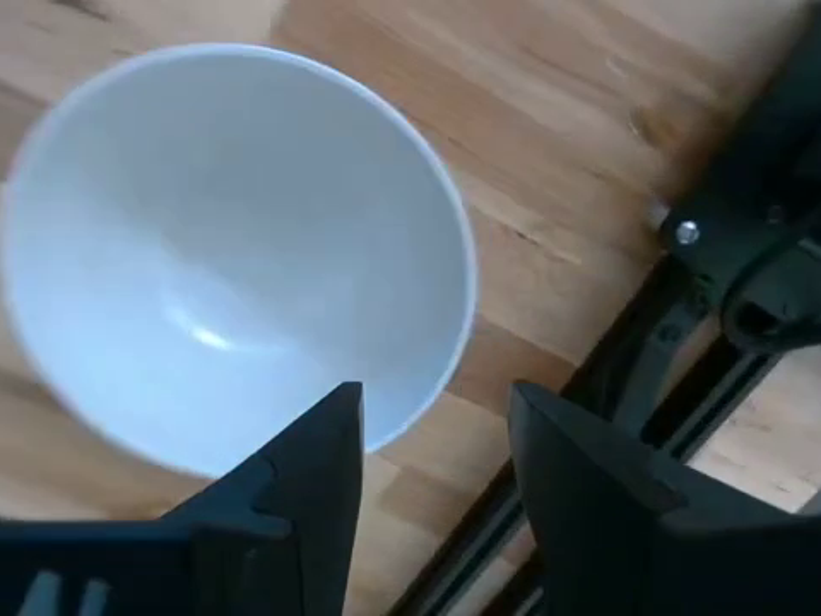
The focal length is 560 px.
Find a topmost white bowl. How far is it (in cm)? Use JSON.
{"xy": [236, 248], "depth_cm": 24.0}
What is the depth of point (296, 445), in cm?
7.7
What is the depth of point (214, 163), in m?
0.217
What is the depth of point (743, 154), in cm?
22.9
